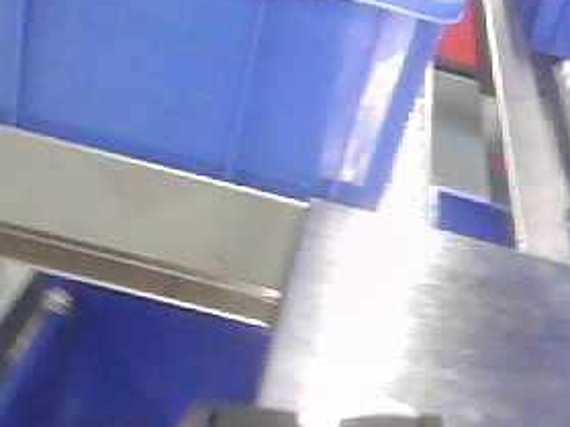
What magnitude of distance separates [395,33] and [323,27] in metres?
0.039

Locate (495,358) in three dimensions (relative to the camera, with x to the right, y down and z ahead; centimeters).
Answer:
(9.9, 6.8, 46.9)

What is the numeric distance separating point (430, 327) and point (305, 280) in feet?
0.215

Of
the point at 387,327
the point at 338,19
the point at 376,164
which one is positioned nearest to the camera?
the point at 387,327

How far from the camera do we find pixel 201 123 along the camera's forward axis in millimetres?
600

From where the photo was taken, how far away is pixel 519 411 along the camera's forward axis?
0.430 meters

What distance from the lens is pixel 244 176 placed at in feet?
2.030

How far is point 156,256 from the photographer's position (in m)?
0.645

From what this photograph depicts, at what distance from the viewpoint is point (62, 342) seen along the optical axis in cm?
110.6

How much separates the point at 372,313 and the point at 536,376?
81 millimetres

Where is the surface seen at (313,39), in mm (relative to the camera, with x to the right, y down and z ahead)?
(17, -96, 561)

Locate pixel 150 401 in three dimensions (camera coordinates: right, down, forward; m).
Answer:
(-0.158, 0.223, 1.197)

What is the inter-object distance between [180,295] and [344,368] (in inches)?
9.66

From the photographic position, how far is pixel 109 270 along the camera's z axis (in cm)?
65.5

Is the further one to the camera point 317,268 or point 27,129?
point 27,129

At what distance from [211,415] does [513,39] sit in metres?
0.960

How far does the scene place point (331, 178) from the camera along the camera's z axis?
0.614 metres

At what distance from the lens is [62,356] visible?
1.120 metres

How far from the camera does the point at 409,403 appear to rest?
42.0 centimetres

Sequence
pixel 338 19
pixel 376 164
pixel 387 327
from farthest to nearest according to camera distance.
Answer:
pixel 376 164
pixel 338 19
pixel 387 327

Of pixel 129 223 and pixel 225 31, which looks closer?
pixel 225 31

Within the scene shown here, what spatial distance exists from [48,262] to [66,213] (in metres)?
0.042

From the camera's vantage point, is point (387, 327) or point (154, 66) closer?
point (387, 327)
